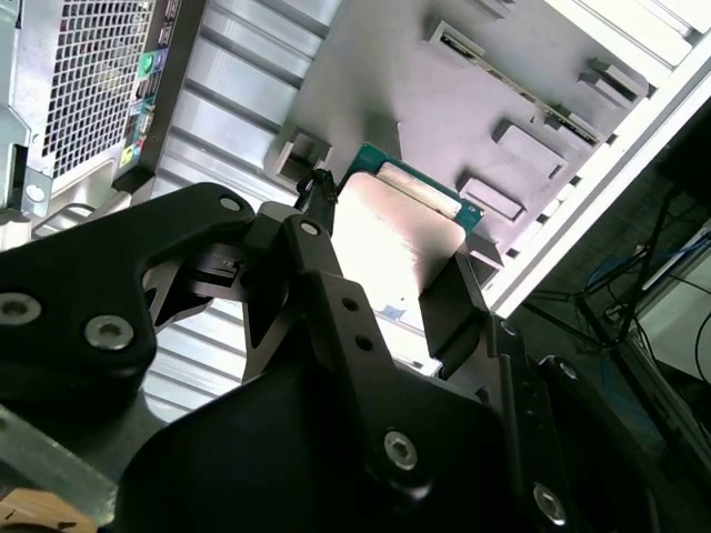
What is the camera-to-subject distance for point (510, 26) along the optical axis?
296mm

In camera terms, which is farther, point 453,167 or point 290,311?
point 453,167

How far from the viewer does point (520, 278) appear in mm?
411

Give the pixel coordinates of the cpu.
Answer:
[392, 228]

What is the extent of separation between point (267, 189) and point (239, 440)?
1.078ft

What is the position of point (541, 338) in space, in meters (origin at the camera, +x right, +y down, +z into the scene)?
(0.645, 0.259, 1.508)

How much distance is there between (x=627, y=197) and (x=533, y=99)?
1.143 m

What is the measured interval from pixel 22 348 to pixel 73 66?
202 mm

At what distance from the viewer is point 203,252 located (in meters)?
0.101

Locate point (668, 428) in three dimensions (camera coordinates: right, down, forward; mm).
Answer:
(653, 343, 904)

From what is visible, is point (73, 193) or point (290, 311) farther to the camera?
point (73, 193)

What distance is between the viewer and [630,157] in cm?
34.8

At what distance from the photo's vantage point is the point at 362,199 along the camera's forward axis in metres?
0.136

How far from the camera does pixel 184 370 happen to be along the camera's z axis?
488mm

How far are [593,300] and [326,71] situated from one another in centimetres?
134.1

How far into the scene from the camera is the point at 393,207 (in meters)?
0.137

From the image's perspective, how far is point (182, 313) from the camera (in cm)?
10.3

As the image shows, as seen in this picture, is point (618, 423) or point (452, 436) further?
point (618, 423)
